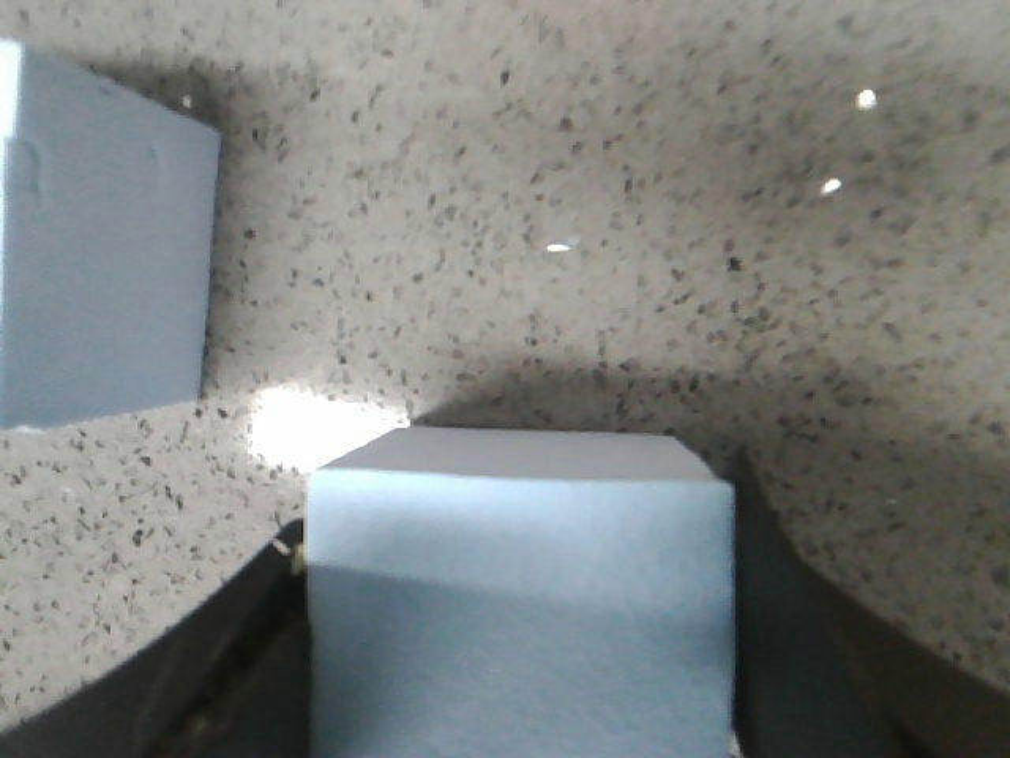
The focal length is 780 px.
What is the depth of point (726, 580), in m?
0.10
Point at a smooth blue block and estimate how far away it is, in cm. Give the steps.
Pixel: (106, 172)
Edges: (109, 81), (109, 412)
Span in pixels = 412 - 81 = 331 px
Real span ≈ 5.9 cm
Distance = focal length × real span / span in pixels = 780 × 5.9 / 331 = 13.9 cm
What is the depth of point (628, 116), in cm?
16.0
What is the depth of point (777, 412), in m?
0.16
